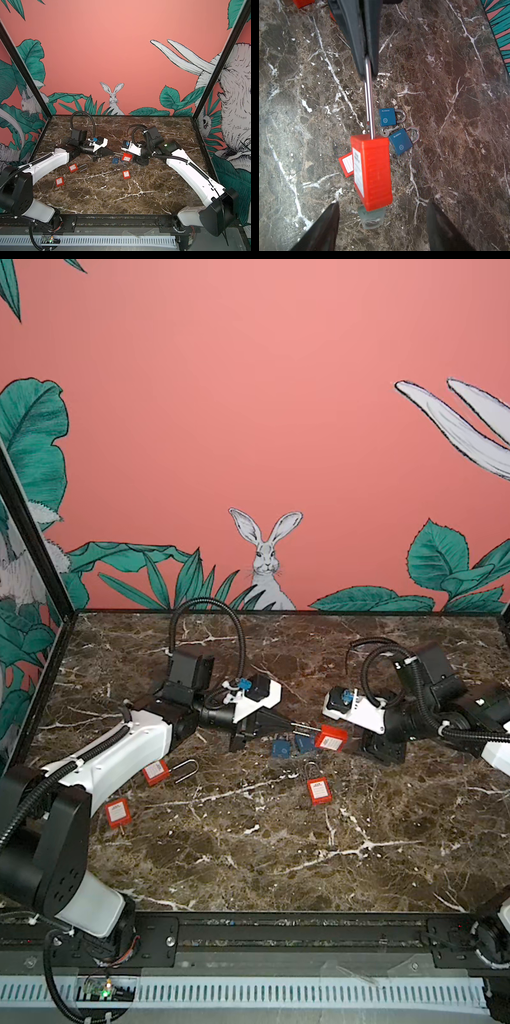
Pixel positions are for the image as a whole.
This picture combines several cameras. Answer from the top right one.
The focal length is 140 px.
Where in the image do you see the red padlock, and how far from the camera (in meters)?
(371, 171), 0.093 meters

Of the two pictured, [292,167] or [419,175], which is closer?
[292,167]

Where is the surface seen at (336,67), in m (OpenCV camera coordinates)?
(-0.111, -0.124, 0.328)

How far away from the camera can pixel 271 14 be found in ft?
1.05

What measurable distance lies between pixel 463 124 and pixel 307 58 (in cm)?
40.5

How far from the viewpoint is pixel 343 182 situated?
282mm

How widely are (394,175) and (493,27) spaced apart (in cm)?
57.1

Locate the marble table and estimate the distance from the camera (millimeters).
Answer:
(464, 108), 381 millimeters

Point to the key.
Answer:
(371, 220)

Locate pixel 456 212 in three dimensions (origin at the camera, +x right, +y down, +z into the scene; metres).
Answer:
(0.162, 0.185, 0.318)

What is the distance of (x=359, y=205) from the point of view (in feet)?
0.92

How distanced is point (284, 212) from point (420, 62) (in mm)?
433

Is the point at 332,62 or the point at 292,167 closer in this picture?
the point at 292,167

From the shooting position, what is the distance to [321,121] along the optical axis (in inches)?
11.67

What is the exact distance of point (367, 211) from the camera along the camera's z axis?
9.5 cm

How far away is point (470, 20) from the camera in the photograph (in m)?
0.45

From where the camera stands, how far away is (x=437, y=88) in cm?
37.6

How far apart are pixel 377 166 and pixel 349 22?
0.291 ft

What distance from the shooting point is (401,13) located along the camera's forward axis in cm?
40.2

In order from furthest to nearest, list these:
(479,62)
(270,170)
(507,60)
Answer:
(507,60) > (479,62) > (270,170)
